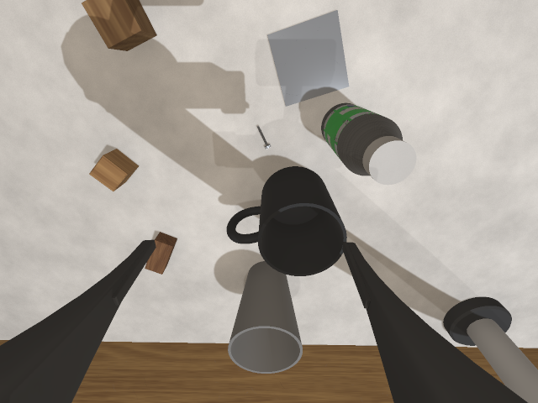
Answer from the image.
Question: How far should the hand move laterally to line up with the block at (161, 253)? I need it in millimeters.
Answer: left by 134

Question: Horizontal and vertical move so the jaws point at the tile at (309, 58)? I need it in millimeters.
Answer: right by 46 / up by 73

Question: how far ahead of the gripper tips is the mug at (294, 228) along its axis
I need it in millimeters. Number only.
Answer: 184

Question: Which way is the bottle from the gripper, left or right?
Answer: right

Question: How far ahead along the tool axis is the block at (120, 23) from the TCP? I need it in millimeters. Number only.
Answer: 168

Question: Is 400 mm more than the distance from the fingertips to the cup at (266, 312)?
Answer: yes

